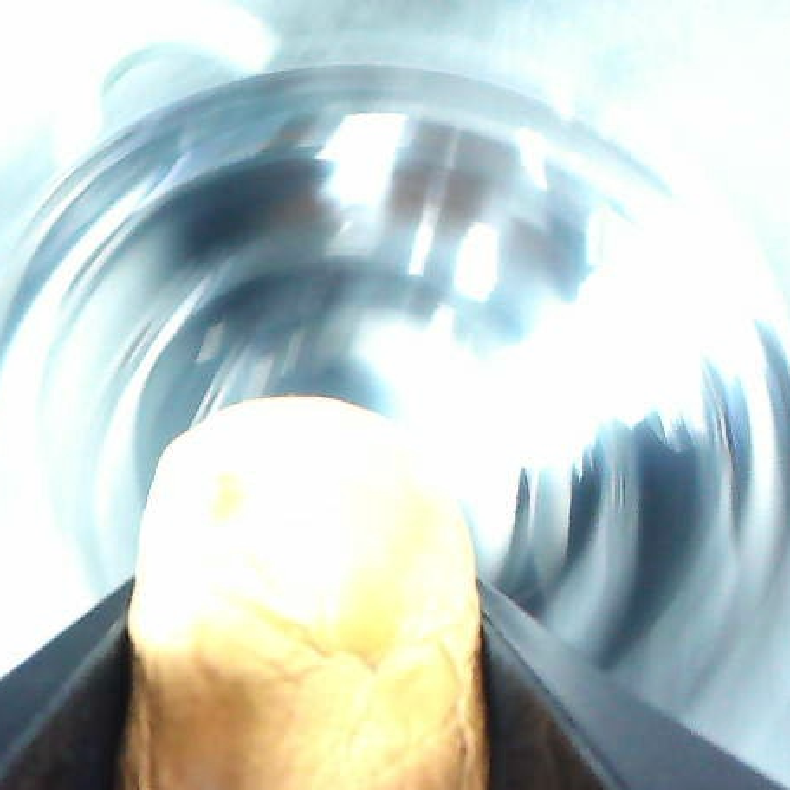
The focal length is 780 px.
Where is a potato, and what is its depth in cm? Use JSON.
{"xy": [309, 693], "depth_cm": 9.1}
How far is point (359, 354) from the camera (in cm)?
31.4
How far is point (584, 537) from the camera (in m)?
0.28
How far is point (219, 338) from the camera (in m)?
0.31
